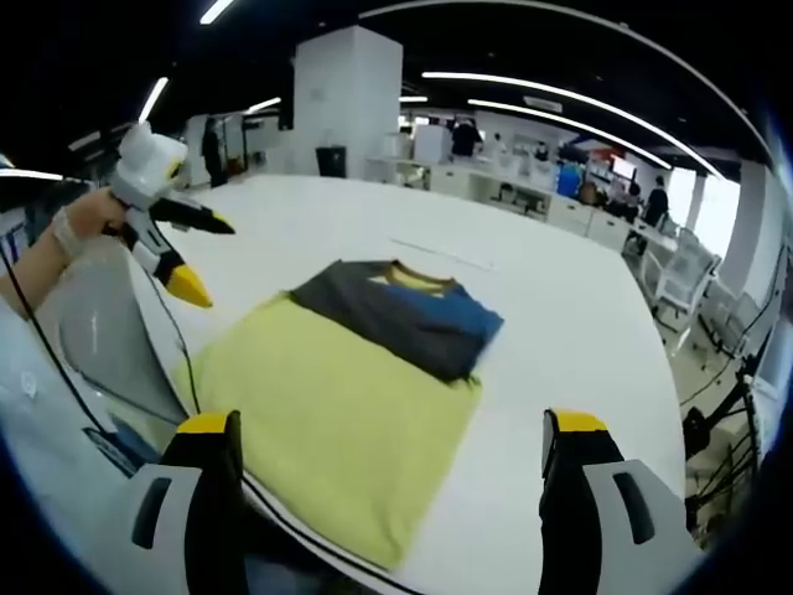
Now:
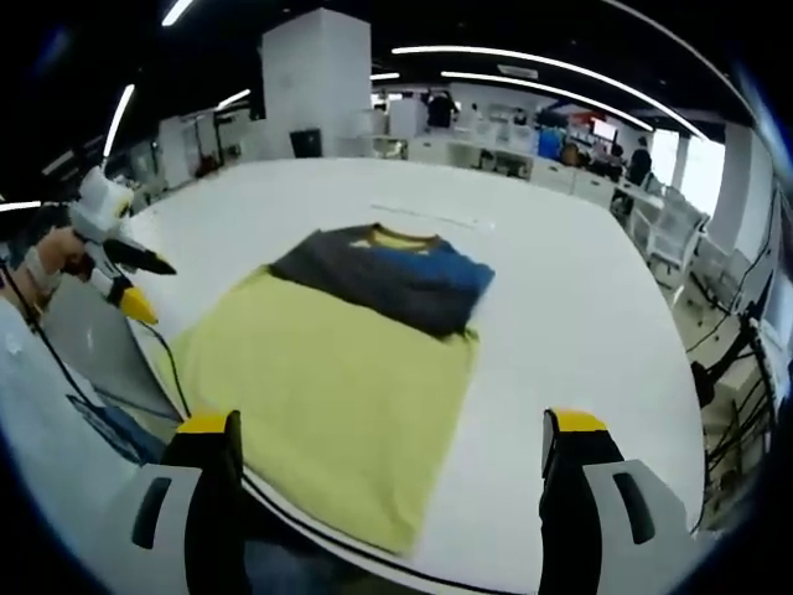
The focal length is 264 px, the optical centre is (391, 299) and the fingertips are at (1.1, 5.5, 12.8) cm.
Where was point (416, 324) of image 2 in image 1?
[426, 366]
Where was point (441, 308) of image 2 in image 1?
[450, 352]
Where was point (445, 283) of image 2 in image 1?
[456, 328]
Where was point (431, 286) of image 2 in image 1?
[443, 331]
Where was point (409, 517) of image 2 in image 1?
[401, 537]
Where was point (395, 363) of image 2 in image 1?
[403, 402]
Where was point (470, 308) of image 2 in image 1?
[476, 355]
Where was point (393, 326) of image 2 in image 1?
[403, 366]
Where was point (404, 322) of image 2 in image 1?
[414, 364]
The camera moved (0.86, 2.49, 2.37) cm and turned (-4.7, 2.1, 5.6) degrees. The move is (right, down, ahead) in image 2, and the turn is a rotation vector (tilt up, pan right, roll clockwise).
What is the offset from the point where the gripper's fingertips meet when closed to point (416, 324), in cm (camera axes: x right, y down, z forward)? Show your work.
Match in image 1: (426, 366)
Lens distortion: too large to triangulate
Depth ~ 30.7 cm
Right of the camera = (x - centre x) * depth / focal length = (416 - 391) * 30.7 / 264 = 2.9 cm
Down from the camera = (y - centre y) * depth / focal length = (324 - 299) * 30.7 / 264 = 2.9 cm
From the fingertips = (right, down, depth) - fingertips = (2.9, 2.9, 30.7) - (1.1, 5.5, 12.8) = (1.8, -2.6, 17.9) cm
Would closing now pinch that exact spot? no
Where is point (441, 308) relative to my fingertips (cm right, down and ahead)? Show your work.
Match in image 1: (450, 352)
Lens distortion: too large to triangulate
Depth ~ 31.8 cm
Right of the camera ~ 6.2 cm
Down from the camera ~ 1.1 cm
From the fingertips = (right, down, depth) - fingertips = (6.2, 1.1, 31.8) - (1.1, 5.5, 12.8) = (5.1, -4.4, 19.0) cm
Would closing now pinch that exact spot? no
